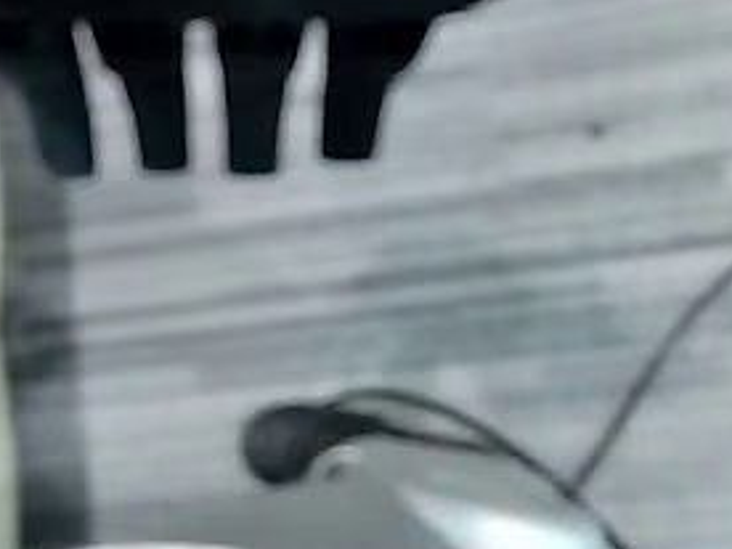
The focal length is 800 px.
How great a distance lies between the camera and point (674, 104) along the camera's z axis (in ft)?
2.341

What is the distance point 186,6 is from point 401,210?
65.6cm

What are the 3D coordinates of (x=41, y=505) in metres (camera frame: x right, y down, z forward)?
(-0.311, 0.220, 0.758)

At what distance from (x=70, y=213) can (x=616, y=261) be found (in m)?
0.493

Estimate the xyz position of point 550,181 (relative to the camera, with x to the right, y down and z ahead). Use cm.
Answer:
(15.7, -8.3, 71.9)

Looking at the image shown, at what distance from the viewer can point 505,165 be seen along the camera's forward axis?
718 millimetres

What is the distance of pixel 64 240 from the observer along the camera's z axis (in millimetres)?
731

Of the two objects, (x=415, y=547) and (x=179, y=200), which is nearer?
(x=415, y=547)

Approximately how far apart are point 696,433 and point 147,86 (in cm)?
72.2

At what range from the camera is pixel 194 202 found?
725 mm

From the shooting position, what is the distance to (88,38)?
0.100 meters

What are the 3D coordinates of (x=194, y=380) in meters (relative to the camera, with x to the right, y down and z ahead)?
(-0.160, 0.098, 0.742)

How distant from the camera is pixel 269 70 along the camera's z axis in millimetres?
102

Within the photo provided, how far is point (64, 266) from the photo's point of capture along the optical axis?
734 mm

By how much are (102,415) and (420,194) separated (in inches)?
14.23

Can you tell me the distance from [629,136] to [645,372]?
0.660 ft

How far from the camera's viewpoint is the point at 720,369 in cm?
73.4

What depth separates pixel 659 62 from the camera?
711 millimetres

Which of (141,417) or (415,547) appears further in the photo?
(141,417)

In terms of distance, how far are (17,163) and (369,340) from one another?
1.226ft
